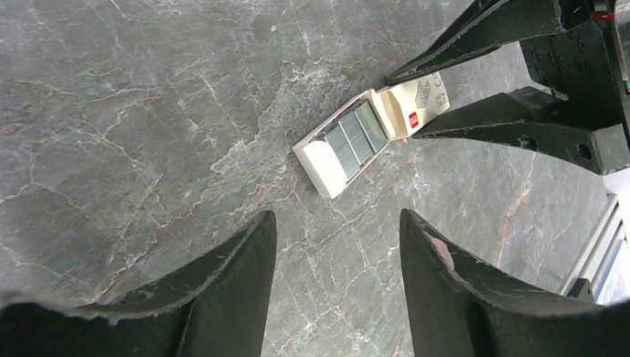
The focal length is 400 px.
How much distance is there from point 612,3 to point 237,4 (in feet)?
0.50

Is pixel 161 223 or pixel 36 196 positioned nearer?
pixel 36 196

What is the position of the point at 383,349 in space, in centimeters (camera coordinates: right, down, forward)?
(4.0, 9.8, 22.6)

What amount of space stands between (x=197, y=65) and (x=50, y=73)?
5.2 cm

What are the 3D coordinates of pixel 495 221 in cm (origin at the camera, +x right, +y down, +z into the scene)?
(14.9, 3.6, 31.7)

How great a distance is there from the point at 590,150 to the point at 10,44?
211 mm

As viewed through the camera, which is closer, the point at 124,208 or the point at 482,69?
the point at 124,208

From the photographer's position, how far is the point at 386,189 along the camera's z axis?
9.32 inches

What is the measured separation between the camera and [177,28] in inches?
6.48

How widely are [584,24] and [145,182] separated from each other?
18.1 centimetres

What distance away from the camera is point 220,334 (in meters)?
0.08

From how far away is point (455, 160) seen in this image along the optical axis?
28.7cm

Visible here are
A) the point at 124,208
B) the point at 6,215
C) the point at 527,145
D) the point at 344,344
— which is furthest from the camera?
the point at 344,344

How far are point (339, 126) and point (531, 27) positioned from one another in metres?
0.10

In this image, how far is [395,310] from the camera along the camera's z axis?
234mm

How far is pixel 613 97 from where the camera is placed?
0.15m

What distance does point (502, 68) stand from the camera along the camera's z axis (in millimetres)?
347

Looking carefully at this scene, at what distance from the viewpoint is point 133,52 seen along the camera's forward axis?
0.15 metres

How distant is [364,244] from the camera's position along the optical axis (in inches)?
8.73

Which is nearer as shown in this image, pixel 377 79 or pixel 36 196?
pixel 36 196

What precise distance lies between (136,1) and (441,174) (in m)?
0.21

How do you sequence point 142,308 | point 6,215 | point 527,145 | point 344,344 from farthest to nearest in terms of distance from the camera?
point 344,344 > point 527,145 > point 6,215 > point 142,308

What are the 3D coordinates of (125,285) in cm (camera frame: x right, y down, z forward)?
(-6.7, 3.8, 14.7)
